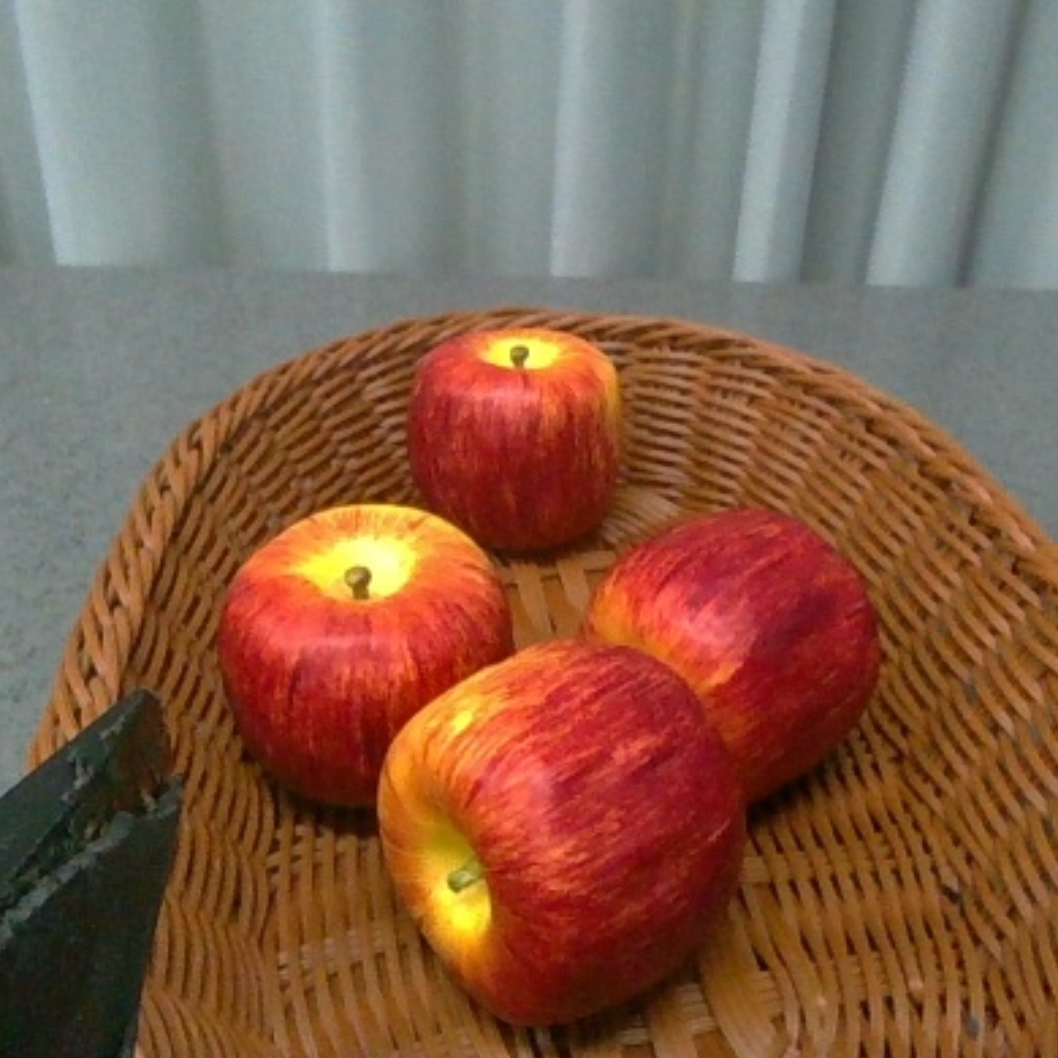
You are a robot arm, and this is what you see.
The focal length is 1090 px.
[request] For a 0.045 metres opening, is the plain red apple near (x=565, y=820) narrow enough?
[reply] no
[request] I'm trying to tell which is farther from the camera, the brown wicker basket near (x=915, y=956) or the plain red apple near (x=565, y=820).
[reply] the brown wicker basket
[request] Estimate the distance that separates the brown wicker basket near (x=915, y=956) and the plain red apple near (x=565, y=820). Report lengths in m. A rough figure will do.
[reply] 0.10 metres
